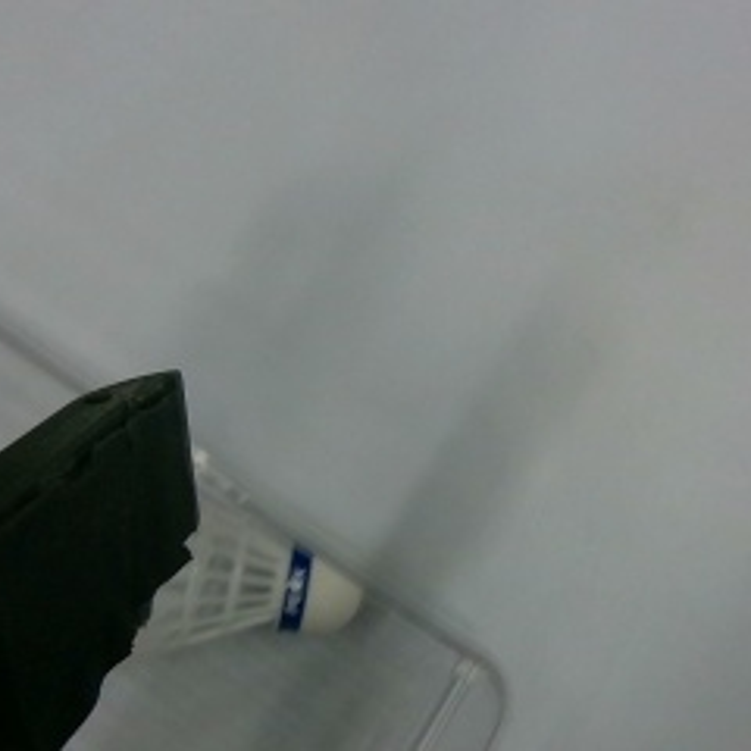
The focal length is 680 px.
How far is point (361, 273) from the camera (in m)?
0.242
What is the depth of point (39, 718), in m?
0.062
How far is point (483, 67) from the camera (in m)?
0.265
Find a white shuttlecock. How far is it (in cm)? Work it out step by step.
Location: (255, 583)
Endpoints: (238, 505), (251, 626)
Size in the image = √((251 - 238)² + (626 - 505)²) = 122 px
Real size ≈ 3.8 cm
Depth = focal length · real size / size in the image = 680 · 3.8 / 122 = 21.2 cm
